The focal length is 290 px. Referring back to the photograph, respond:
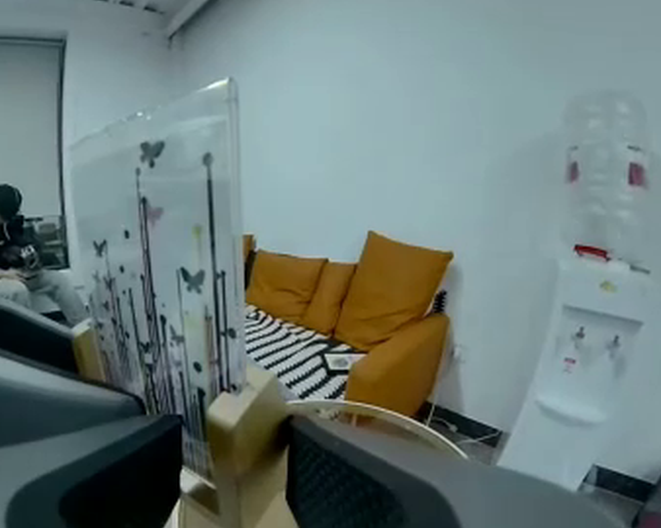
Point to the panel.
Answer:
(165, 239)

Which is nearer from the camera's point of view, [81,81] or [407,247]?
[407,247]

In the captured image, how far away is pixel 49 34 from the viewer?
1.366m

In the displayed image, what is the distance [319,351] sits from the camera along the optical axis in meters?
1.119

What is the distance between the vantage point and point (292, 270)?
1497mm

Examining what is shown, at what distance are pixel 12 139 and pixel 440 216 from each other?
10.045 feet

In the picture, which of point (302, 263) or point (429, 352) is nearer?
point (429, 352)

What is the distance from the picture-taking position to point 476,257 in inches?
44.90

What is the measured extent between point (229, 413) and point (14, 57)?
3.263 meters

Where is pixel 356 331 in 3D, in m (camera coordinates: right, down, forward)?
(0.111, 0.268, 1.202)

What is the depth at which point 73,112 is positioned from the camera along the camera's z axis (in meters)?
1.635

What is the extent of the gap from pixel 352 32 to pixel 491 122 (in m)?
0.783

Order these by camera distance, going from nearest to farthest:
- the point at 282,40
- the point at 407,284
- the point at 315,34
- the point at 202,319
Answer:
1. the point at 202,319
2. the point at 407,284
3. the point at 315,34
4. the point at 282,40

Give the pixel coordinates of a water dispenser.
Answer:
[593,306]

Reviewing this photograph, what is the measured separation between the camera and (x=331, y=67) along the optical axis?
1373 mm

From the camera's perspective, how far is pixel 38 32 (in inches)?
49.87

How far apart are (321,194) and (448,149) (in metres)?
0.640

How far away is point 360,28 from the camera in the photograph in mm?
1246

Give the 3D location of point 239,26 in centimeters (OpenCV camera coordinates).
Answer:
(-51.6, -167.6, 168.8)
